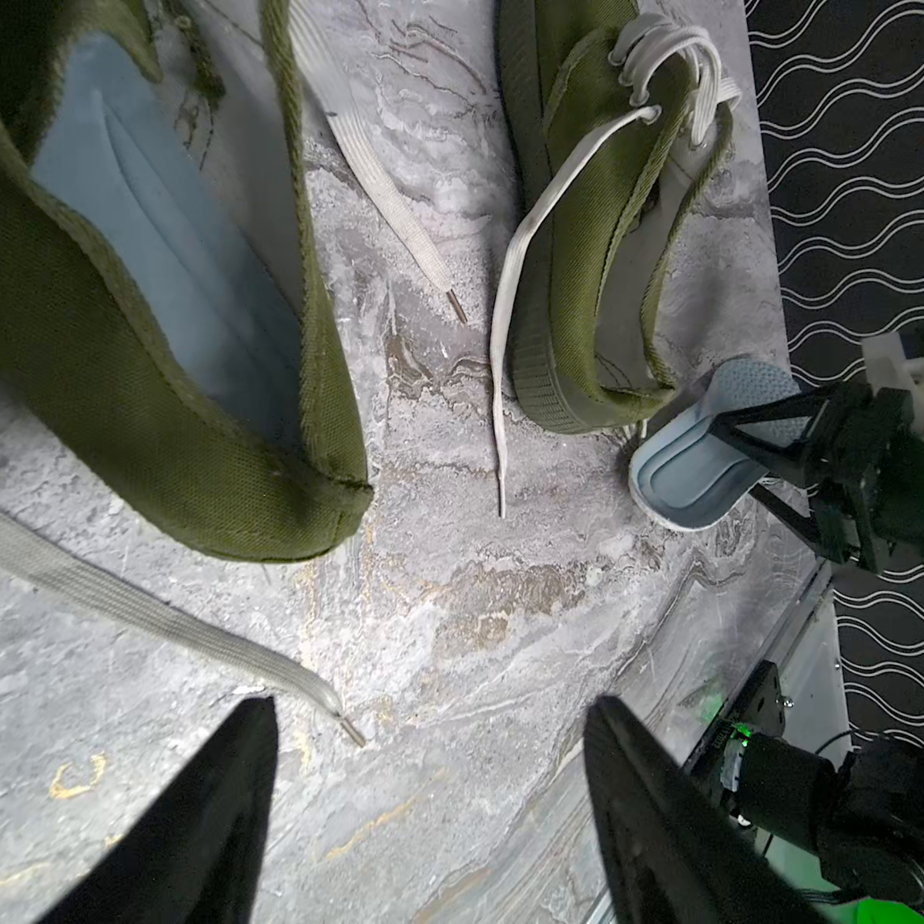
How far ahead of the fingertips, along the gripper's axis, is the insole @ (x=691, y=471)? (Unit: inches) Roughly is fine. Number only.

9

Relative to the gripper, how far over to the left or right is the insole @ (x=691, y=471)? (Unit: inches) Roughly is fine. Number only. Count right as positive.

7

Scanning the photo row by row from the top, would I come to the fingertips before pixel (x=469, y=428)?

no

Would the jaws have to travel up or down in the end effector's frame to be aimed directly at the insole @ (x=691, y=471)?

down

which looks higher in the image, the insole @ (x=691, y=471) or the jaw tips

the insole @ (x=691, y=471)

